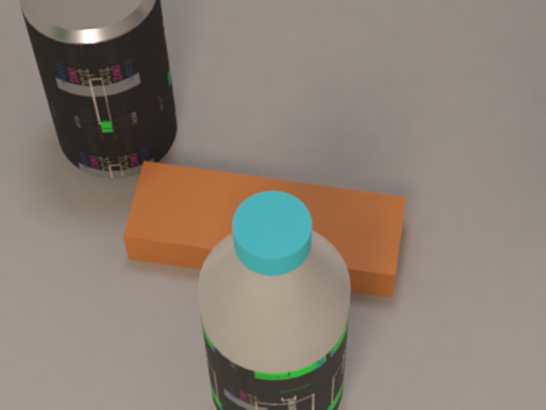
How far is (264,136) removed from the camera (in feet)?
2.244

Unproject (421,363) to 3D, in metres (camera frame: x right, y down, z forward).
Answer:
(0.073, 0.078, 0.610)

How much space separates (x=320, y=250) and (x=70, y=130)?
0.200 m

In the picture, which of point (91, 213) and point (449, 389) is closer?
point (449, 389)

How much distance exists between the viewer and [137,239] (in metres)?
0.624

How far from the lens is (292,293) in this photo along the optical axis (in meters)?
0.477

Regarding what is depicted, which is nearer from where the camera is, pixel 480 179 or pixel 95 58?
pixel 95 58

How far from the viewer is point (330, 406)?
56.2 cm

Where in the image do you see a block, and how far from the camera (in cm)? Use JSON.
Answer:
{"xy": [210, 199], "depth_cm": 63.5}

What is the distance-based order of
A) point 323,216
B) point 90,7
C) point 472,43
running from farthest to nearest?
point 472,43 → point 323,216 → point 90,7

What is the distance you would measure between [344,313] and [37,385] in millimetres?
186

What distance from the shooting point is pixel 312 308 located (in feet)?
1.590

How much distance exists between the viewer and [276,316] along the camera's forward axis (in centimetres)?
48.1

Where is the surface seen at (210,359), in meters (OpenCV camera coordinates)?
(-0.027, 0.066, 0.532)

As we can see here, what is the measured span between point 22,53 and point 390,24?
216mm

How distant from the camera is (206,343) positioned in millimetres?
524

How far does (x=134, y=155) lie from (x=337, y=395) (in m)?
0.176

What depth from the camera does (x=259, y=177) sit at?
0.641 meters
